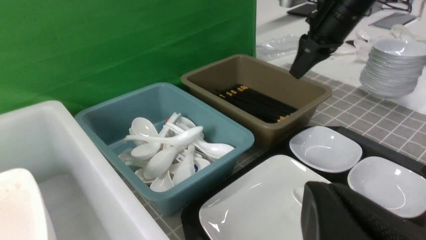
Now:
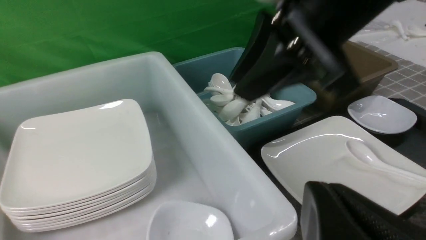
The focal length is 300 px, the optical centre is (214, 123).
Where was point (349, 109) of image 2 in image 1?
[291, 144]
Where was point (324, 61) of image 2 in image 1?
moved
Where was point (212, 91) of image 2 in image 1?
[135, 141]
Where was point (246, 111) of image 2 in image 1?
[177, 162]
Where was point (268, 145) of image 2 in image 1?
[207, 205]
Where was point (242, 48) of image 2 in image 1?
[167, 84]
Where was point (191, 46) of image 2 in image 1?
[103, 87]
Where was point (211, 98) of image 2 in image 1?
[133, 152]
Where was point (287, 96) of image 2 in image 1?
[223, 138]
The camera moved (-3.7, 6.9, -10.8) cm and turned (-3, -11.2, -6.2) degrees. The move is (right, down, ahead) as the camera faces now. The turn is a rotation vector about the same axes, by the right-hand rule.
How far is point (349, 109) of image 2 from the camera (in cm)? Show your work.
Match in image 1: (291, 144)
Lens distortion: small
With the camera's turn undone = (291, 144) rotated by (3, 11.2, 6.2) degrees = (355, 141)
Shift in y = 141 - 109 = 32 px
Pixels from centre = 141 - 123 = 18 px
Depth = (focal length * move down - pixels from centre * move ahead) / shift = (300 * 6.9 - 18 * (-10.8)) / 32 = (2070 - (-194.4)) / 32 = 2264.4 / 32 = 70.8 cm
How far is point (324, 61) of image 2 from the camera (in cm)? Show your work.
Match in image 1: it moved, so can't triangulate
Depth by eye ≈ 21.6 cm
